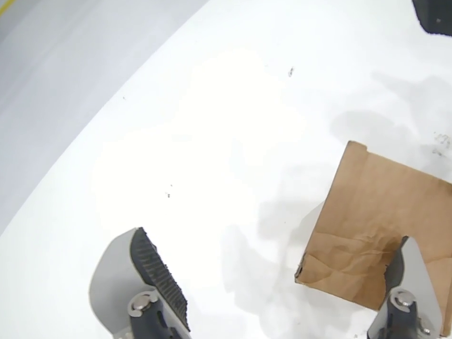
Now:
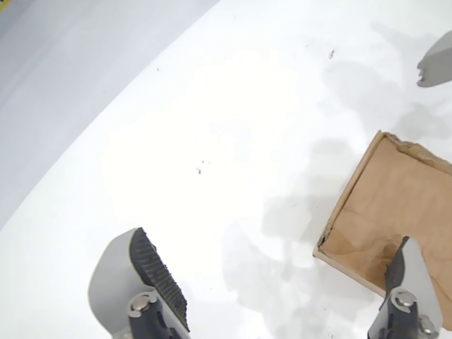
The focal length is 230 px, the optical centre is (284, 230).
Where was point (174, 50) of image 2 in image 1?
[138, 78]
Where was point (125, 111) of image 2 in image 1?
[94, 141]
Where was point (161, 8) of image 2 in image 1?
[138, 29]
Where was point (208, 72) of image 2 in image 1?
[172, 98]
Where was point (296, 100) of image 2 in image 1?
[258, 119]
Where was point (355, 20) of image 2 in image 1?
[311, 37]
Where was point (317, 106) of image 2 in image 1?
[279, 124]
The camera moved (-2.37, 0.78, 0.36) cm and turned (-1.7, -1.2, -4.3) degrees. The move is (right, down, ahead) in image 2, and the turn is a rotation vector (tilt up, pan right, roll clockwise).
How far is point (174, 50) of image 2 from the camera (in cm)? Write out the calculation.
In image 1: (138, 78)
Lens distortion: too large to triangulate
Depth ≈ 23.5 cm
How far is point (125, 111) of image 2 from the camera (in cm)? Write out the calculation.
In image 1: (94, 141)
Lens distortion: too large to triangulate
Depth ≈ 22.9 cm
